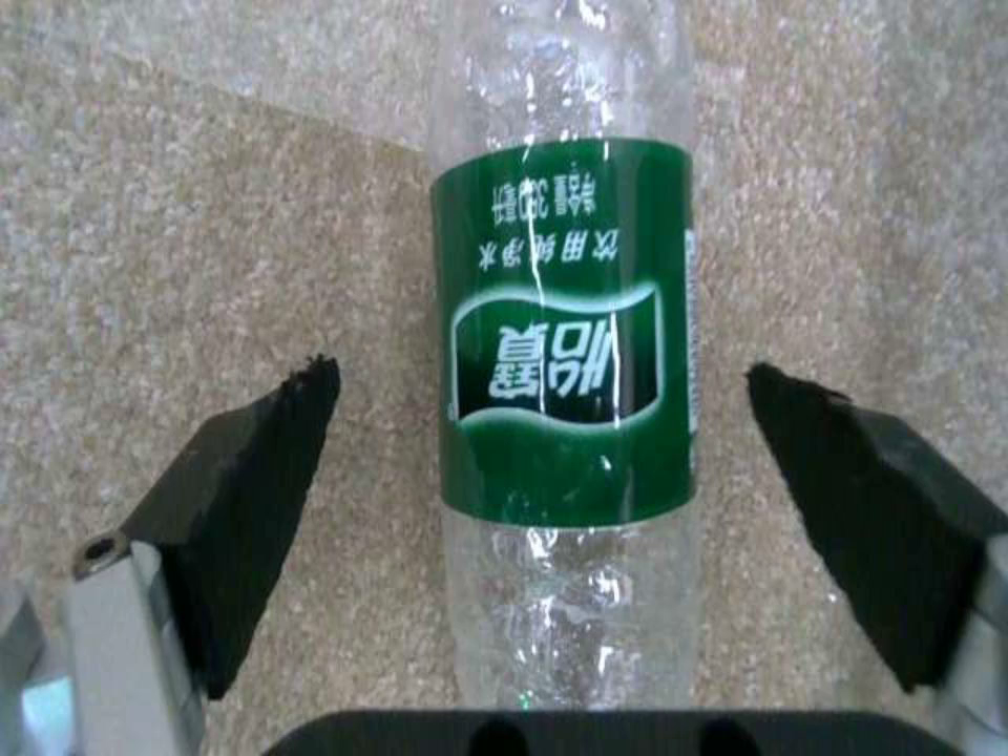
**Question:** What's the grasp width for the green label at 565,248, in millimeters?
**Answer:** I'd say 52 millimeters.

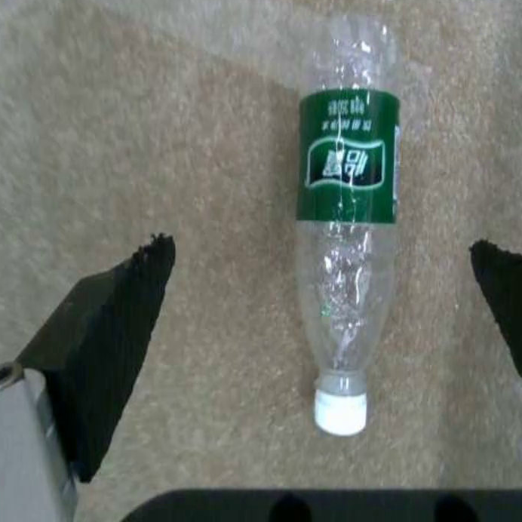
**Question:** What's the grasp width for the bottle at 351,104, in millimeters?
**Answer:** I'd say 55 millimeters.

